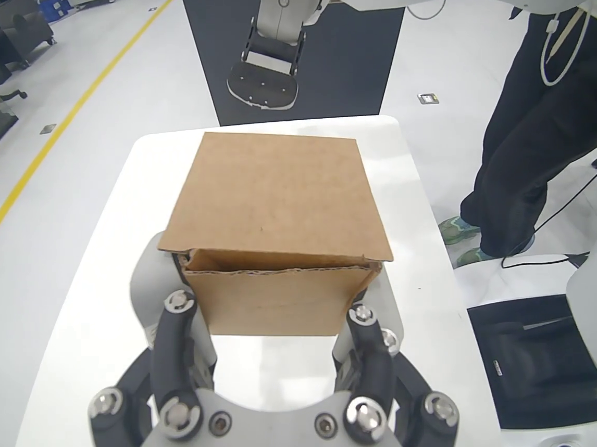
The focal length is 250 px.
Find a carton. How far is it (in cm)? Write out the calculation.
Position in the image: (272, 207)
Opposite edges: (164, 231), (386, 238)
Apparent size = sqrt((386 - 164)^2 + (238 - 231)^2) = 222 px
True size: about 8.2 cm
Depth = focal length * true size / apparent size = 250 * 8.2 / 222 = 9.2 cm
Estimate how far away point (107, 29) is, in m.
3.110
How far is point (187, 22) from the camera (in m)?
2.870
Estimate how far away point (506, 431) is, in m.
0.510
